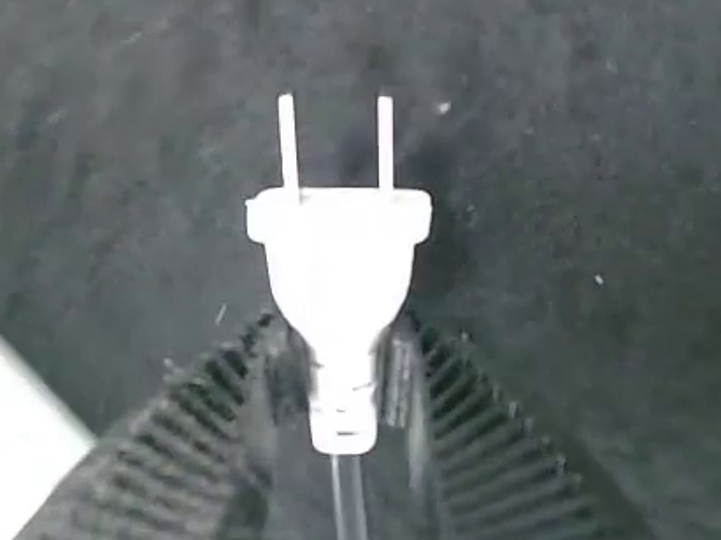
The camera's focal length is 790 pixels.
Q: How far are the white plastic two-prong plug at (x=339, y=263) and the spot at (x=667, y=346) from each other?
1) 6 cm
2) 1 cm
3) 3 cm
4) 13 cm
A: 1)
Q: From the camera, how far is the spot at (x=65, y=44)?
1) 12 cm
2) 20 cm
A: 1)
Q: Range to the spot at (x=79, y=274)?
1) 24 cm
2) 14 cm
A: 2)
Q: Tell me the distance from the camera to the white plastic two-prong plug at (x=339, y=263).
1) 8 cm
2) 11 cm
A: 2)
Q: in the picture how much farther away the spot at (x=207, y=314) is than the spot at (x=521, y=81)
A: 2 cm
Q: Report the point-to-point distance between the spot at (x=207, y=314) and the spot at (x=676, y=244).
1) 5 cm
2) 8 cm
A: 2)
